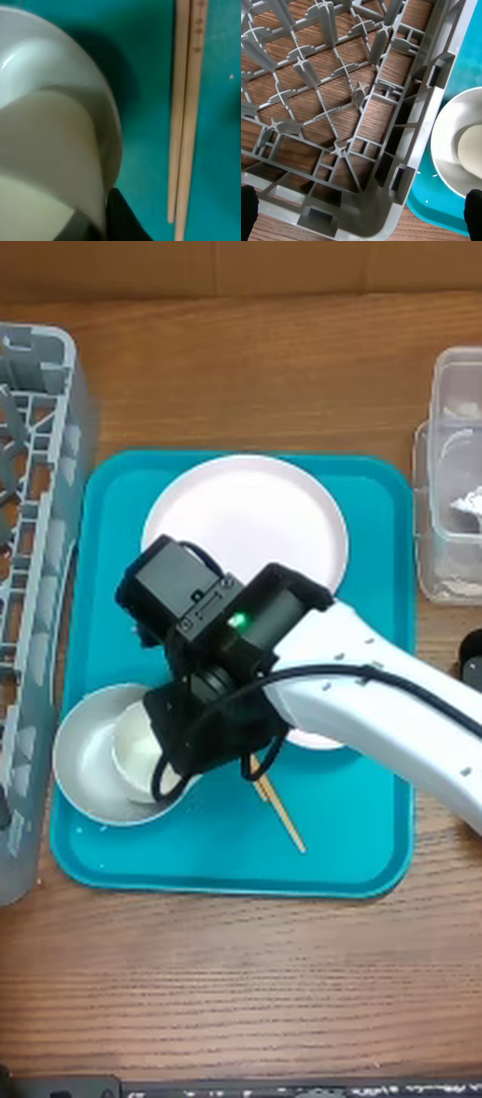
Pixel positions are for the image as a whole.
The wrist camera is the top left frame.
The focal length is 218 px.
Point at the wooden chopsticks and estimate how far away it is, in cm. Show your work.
Position in the image: (185, 114)
Edges: (171, 119), (196, 120)
Size in the image = √((196 − 171)² + (120 − 119)²) = 25 px
True size ≈ 1.5 cm
Distance = focal length × true size ÷ size in the image = 218 × 1.5 ÷ 25 = 13.1 cm
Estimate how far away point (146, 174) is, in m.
0.15
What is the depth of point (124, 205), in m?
0.07
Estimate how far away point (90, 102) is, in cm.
13.6
